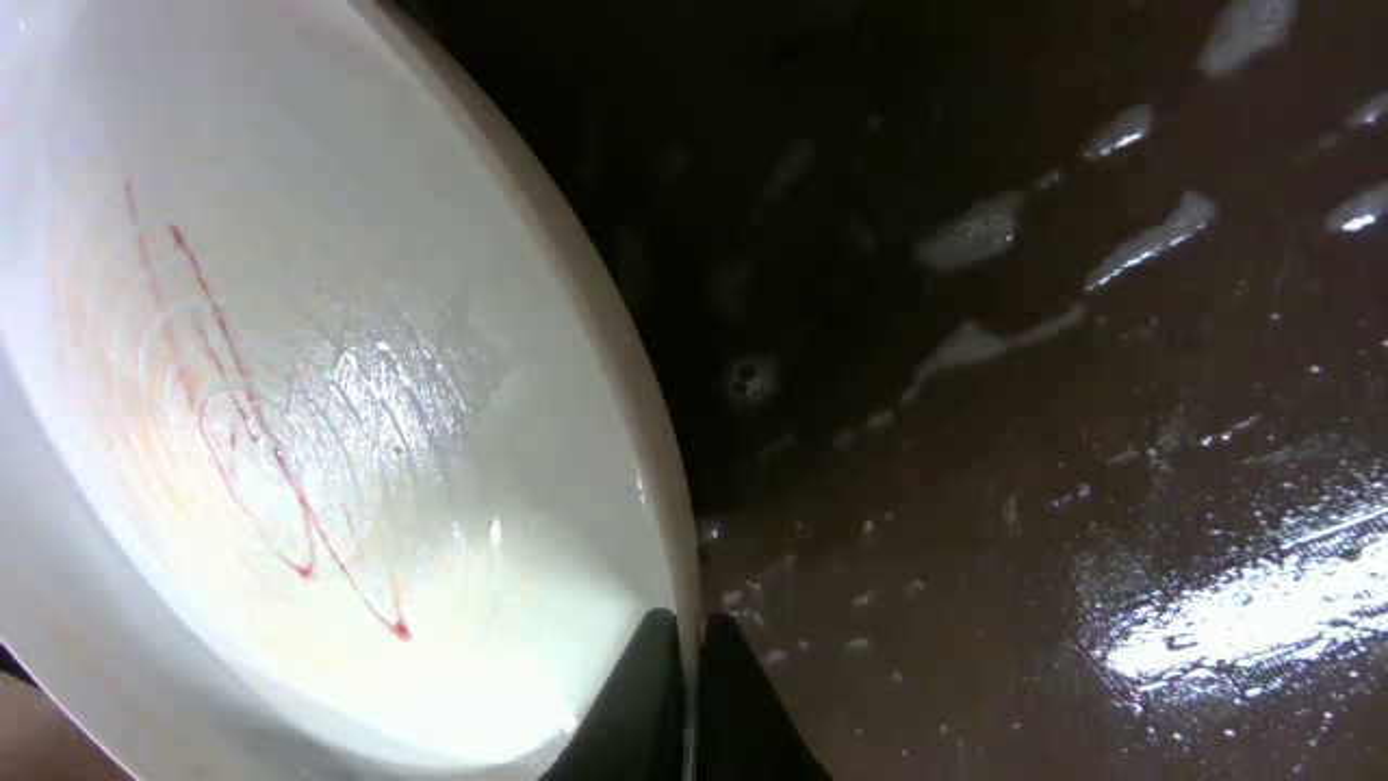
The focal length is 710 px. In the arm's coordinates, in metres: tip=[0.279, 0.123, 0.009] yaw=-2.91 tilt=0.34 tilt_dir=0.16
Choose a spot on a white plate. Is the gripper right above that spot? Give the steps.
White plate: pixel (350, 530)
Where the gripper would land: (721, 576)
Offset right in the picture ≈ -0.070 m
Offset up in the picture ≈ -0.006 m (measured in the arm's xy plane; from this camera angle, the point appears above the landing spot)
Picture right, in the arm's axes = (cos(yaw), sin(yaw)) = (cos(-2.91), sin(-2.91)) = (-0.973, -0.230)
Picture up, in the arm's axes = (-sin(yaw), cos(yaw)) = (0.230, -0.973)
Move = offset right × picture right + offset up × picture up = -0.070 × (-0.973, -0.230) + (-0.006) × (0.230, -0.973) = (0.067, 0.022) m
New position = tip + move = (0.279, 0.123) + (0.067, 0.022) = (0.346, 0.145) m
Distance to move = √(0.067² + 0.022²) = 0.071 m
Lined up (within 0.02 m)? 0.071 ≥ 0.02, so no
